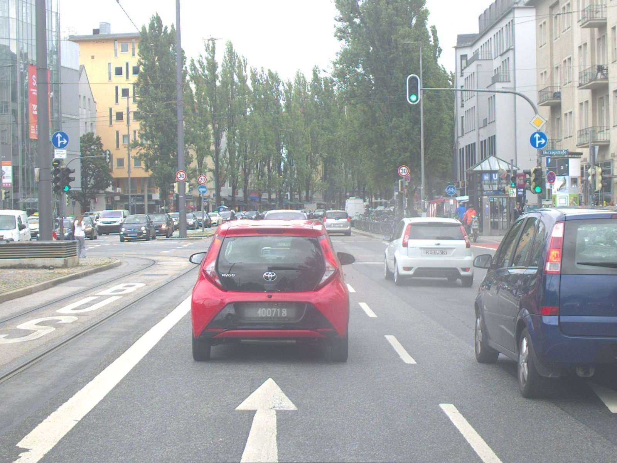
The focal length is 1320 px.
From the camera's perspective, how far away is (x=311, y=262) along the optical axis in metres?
12.8

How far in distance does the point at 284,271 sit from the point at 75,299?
11377 mm

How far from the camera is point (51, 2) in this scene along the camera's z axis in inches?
1583

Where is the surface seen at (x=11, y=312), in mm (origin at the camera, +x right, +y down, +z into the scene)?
(-4623, 1248, 20551)

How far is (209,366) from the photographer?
42.4 ft

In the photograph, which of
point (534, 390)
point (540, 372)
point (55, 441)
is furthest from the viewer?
point (534, 390)

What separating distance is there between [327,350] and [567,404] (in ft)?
10.7

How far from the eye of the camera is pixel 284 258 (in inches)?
503

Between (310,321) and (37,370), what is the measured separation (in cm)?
271

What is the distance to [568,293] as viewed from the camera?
10118mm

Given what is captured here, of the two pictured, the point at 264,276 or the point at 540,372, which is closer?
the point at 540,372

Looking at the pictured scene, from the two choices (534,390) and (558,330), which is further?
(534,390)

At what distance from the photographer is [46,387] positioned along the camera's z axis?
11.5 meters

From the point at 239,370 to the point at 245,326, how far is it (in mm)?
472

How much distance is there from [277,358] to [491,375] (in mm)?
2292

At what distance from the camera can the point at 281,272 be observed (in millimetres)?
12729

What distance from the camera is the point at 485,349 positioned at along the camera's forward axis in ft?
49.9

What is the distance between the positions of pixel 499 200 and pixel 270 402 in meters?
60.5

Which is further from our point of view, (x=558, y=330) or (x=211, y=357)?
(x=211, y=357)

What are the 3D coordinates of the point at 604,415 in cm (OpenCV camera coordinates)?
(229, 141, 1024)

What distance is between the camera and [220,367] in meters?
13.3

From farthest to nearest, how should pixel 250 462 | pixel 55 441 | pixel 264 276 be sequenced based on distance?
pixel 264 276
pixel 55 441
pixel 250 462

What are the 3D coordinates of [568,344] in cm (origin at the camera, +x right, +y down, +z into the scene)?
(198, 86, 1010)
